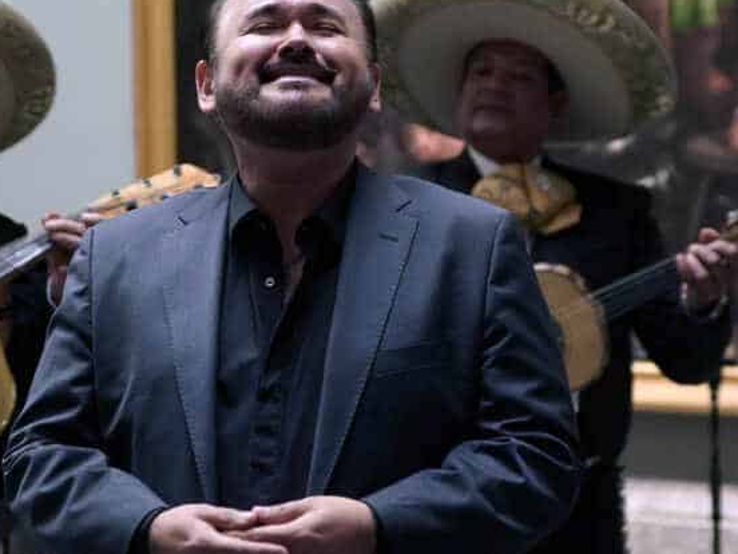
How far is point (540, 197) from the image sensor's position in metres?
4.41

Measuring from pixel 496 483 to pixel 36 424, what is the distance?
0.58 metres

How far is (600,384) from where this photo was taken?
172 inches

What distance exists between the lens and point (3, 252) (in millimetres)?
4069

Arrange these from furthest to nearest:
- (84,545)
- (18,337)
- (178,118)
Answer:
(178,118) → (18,337) → (84,545)

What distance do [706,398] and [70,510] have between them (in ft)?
15.6

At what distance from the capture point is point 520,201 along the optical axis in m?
4.38

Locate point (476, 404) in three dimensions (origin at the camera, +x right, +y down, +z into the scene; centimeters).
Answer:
(13, 15, 256)

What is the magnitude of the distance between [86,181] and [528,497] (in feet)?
21.1

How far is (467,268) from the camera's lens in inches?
102

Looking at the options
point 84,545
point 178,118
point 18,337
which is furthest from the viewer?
point 178,118

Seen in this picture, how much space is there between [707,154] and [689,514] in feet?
3.93

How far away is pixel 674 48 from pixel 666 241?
0.66 metres

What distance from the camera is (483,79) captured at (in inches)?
177

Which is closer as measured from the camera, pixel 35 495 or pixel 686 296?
pixel 35 495

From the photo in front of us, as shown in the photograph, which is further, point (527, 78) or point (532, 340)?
point (527, 78)

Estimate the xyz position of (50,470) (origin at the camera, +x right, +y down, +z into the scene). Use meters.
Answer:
(-0.38, 0.23, 2.54)

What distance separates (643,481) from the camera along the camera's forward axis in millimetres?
7225

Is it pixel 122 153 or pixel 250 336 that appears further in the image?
pixel 122 153

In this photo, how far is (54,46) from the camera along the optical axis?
8.83 m

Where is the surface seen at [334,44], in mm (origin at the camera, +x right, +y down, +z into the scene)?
(-41, -285, 2619)

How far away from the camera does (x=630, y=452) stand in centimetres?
725

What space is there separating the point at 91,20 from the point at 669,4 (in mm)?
2705
